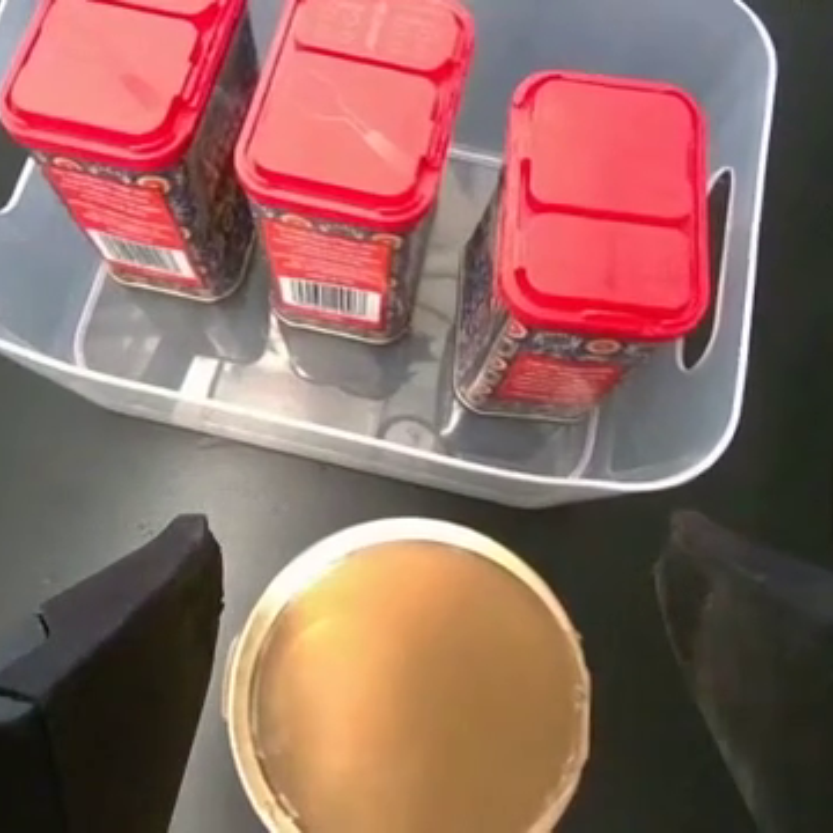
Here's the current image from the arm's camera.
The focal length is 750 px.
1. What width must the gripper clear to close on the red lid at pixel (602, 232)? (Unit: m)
Somewhere near 0.047 m.
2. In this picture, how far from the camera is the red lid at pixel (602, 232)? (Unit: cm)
It's 17.0 cm away.
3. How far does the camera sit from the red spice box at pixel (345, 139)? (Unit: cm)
The depth is 17.4 cm.
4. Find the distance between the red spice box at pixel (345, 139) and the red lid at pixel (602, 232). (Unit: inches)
It's about 2.5 in.
